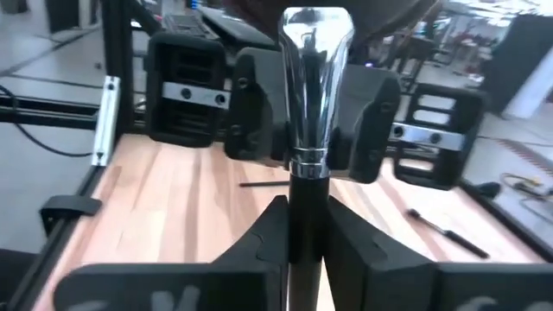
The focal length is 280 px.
Depth-wise, the spot at pixel x=463, y=54 exceeds the black handle at x=307, y=185 by 14.9 ft.
The spot at pixel x=534, y=136 sits 14.2 ft from the camera.
From the lens, the spot at pixel x=15, y=73 is about 8.6 ft away.
The estimated depth of the spot at pixel x=351, y=246 from the camera is 0.2 ft.
The spot at pixel x=351, y=246 lies at a distance from the spot at pixel x=463, y=54 of about 18.9 ft.
Along the camera's viewing axis, the spot at pixel x=324, y=214 is 0.3 ft out.
Judging by eye, the spot at pixel x=529, y=194 is 9.3 ft from the camera.
